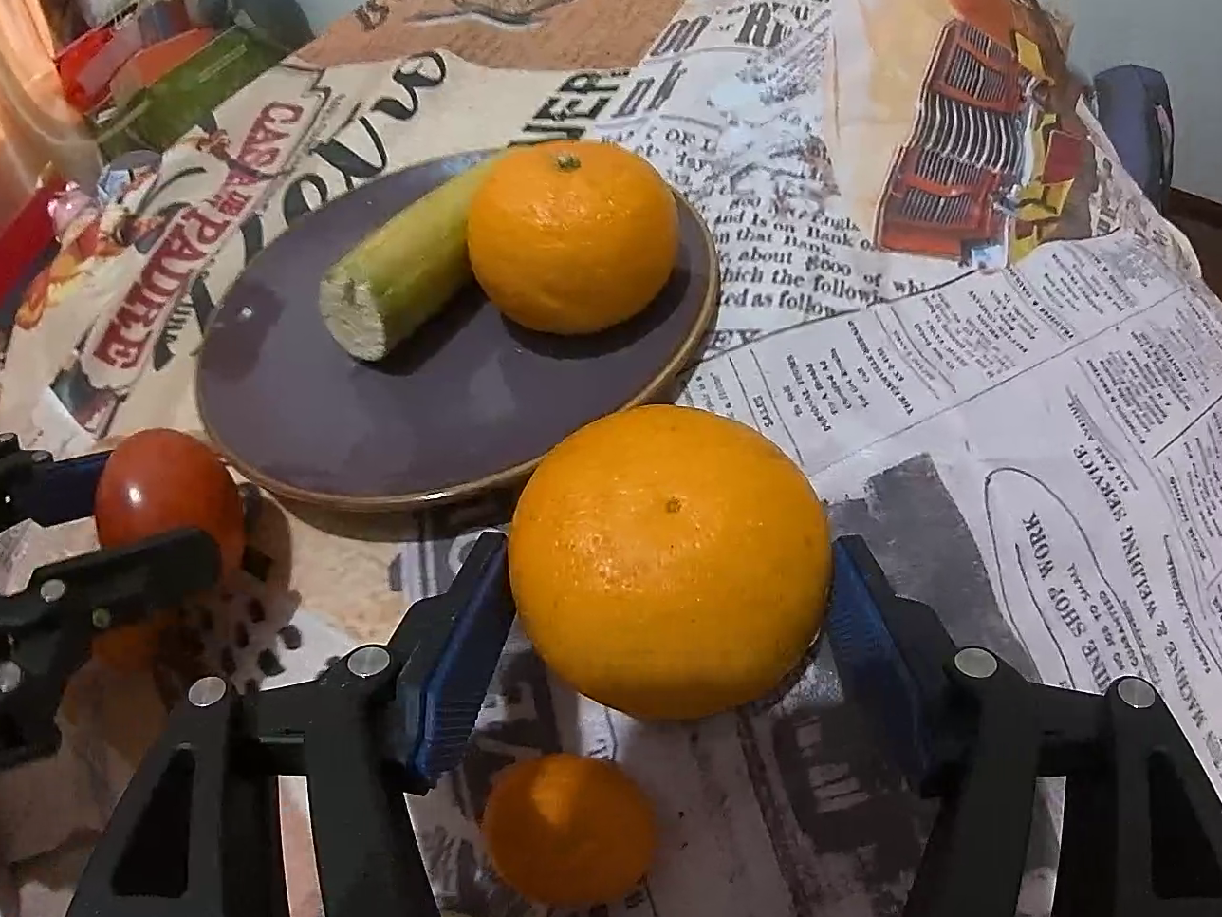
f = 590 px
Q1. Sorting by position in the frame with the highest in the image listed first, which of the small orange seen at (570,226) or the tomato seen at (175,487) comes first?
A1. the small orange

Q2. Should the photographer's focus distance for the round orange seen at (671,543) be set farther or nearer compared with that for the small orange seen at (570,226)?
A2. nearer

Q3. If both were identical tools, which would look smaller to this wrist camera, the small orange seen at (570,226) or the round orange seen at (671,543)?
A3. the small orange

Q4. Someone behind the camera is looking at the tomato seen at (175,487). Which way should they turn their head to see the round orange seen at (671,543), left or right?
A4. right

Q5. To nest the tomato seen at (175,487) onto the small orange seen at (570,226), which horizontal direction must the tomato seen at (175,487) move as the camera sees it: right or left?
A5. right

